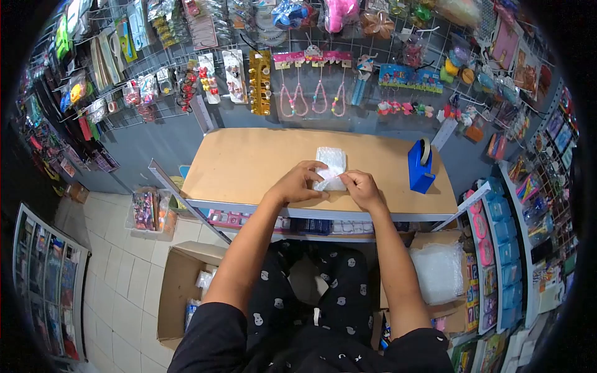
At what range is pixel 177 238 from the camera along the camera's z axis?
118.1cm

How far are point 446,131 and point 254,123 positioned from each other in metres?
0.726

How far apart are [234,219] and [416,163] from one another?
643 mm

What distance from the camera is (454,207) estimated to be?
454 millimetres

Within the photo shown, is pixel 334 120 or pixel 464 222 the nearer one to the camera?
pixel 334 120

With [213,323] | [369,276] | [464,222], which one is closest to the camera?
[213,323]

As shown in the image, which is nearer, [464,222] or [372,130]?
[372,130]

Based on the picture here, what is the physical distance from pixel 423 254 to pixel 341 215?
1.236 ft

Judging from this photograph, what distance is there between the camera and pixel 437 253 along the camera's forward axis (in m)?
0.581

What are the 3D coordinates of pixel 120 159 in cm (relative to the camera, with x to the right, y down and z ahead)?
(-131.7, -23.4, 101.1)

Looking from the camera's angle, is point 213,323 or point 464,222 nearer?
point 213,323

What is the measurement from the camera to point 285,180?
0.455 m

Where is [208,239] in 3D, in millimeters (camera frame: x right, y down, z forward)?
(-594, 352, 1226)

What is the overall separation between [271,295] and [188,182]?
1.461ft

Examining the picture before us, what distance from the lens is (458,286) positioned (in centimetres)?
48.6

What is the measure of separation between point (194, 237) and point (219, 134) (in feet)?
2.893

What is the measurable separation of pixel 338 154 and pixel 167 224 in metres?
1.285

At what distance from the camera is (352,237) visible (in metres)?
0.660

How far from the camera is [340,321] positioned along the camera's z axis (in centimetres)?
47.4

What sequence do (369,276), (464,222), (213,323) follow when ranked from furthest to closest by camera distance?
(464,222)
(369,276)
(213,323)

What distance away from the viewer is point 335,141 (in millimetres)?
588

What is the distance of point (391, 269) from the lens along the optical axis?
14.75 inches

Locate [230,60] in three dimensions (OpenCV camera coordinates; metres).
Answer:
(-0.173, -0.361, 0.427)
